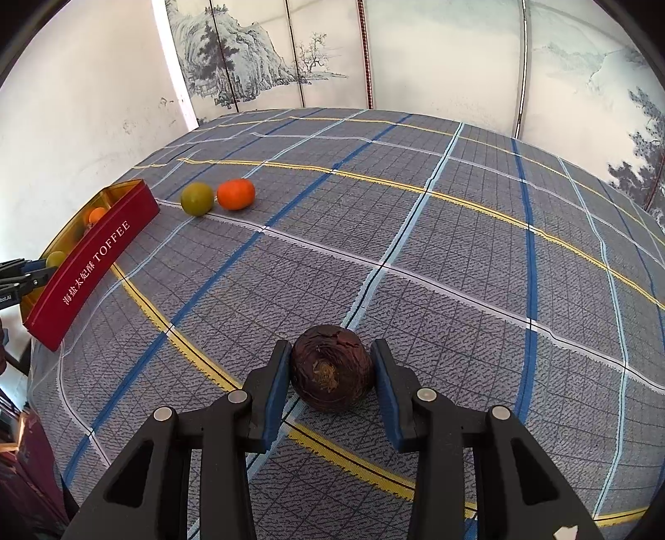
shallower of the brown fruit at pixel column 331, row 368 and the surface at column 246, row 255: the brown fruit at pixel column 331, row 368
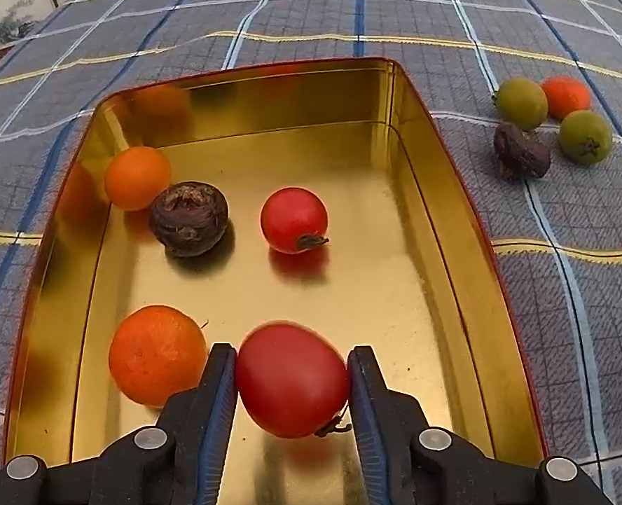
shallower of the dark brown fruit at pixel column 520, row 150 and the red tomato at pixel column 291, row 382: the red tomato
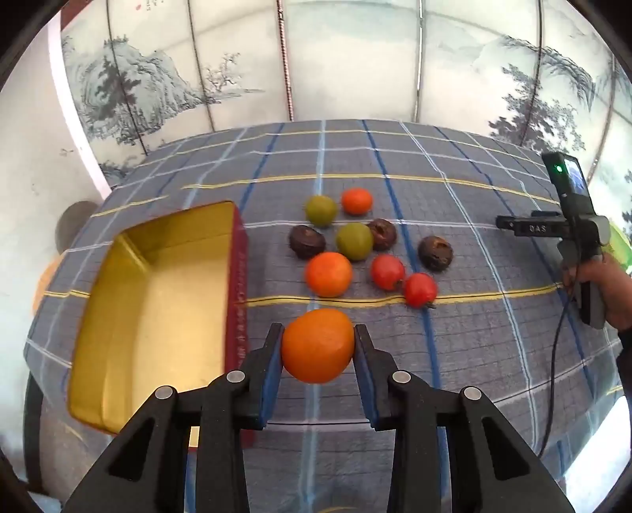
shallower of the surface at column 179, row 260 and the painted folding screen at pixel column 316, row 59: the surface at column 179, row 260
